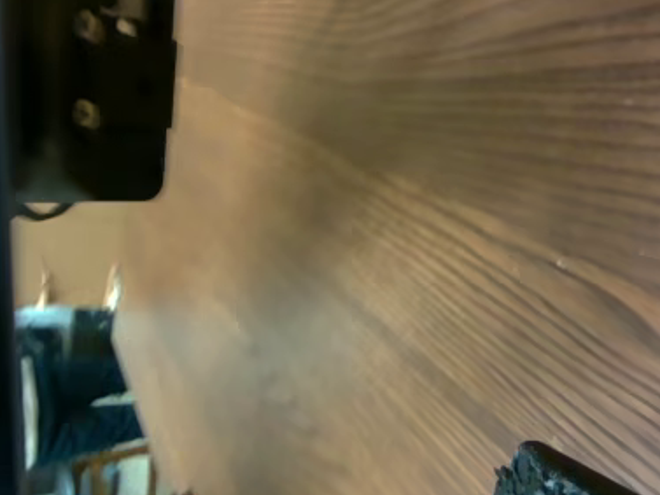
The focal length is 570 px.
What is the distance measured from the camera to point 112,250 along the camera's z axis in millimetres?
837

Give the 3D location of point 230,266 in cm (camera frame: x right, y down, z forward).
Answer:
(-8.6, 1.7, 48.0)

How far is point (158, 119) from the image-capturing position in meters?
0.162

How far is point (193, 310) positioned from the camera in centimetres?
55.3

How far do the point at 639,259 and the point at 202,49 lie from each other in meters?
0.484

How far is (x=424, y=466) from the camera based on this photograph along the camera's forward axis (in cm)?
27.3

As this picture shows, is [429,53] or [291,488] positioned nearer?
[429,53]

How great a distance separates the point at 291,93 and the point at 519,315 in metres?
0.238

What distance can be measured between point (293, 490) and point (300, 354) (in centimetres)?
9.0

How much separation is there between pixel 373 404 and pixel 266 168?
20.2 centimetres

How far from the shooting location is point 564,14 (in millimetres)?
228

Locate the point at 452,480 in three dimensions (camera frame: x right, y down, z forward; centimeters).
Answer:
(5.3, 10.2, 25.8)

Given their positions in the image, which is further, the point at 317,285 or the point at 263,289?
the point at 263,289

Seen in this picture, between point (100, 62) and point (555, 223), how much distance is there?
0.169 meters

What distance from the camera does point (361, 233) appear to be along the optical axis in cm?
32.6

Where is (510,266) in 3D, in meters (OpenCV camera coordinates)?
(0.070, 0.008, 0.241)

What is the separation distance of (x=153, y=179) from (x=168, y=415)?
503mm

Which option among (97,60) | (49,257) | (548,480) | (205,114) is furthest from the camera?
(49,257)

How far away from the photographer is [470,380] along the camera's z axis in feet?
0.835

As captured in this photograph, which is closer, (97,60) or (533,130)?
(97,60)

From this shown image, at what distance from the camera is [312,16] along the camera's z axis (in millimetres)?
386

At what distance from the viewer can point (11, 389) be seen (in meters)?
0.066

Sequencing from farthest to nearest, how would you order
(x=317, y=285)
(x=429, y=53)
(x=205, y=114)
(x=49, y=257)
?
(x=49, y=257) > (x=205, y=114) > (x=317, y=285) > (x=429, y=53)
